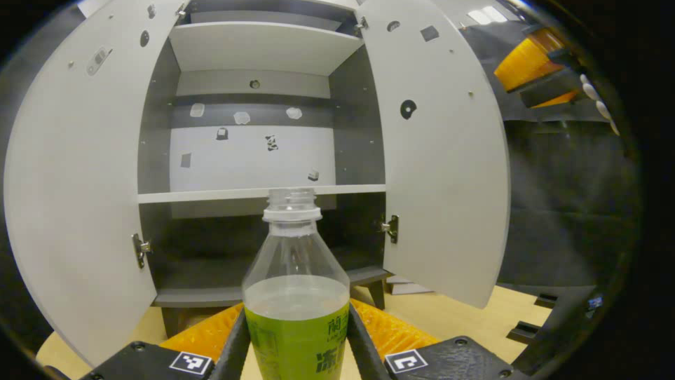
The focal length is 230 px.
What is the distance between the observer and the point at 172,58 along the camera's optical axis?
37.2cm

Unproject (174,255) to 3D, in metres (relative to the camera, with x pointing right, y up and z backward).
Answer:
(-0.427, -0.196, -0.456)

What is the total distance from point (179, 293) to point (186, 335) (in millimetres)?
332

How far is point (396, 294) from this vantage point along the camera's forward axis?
1.894 ft

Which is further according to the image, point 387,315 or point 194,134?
point 194,134

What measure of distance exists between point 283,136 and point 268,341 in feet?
2.112

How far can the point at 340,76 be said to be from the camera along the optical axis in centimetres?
64.2

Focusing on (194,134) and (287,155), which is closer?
(194,134)

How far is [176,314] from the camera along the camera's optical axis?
29.0 cm

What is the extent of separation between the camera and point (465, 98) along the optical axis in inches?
10.84

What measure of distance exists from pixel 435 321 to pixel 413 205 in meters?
0.346

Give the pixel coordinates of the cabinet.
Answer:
(263, 193)

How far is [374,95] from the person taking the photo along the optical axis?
49.4cm

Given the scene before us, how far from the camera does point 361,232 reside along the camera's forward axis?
562 millimetres

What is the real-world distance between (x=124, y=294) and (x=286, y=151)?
1.938 ft

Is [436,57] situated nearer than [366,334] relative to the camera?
No

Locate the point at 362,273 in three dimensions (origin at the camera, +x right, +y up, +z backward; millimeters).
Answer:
(60, -203, -453)

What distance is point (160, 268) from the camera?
0.333 metres
